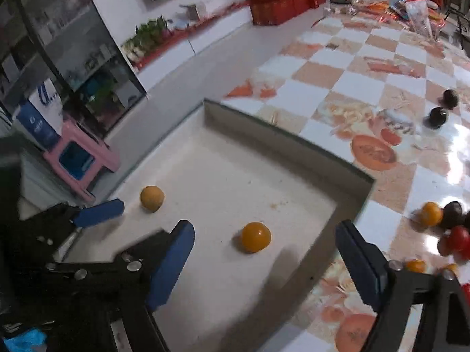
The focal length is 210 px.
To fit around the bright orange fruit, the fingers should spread 24mm.
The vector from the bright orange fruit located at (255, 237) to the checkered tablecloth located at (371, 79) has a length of 269mm.
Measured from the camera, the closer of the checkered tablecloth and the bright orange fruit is the bright orange fruit.
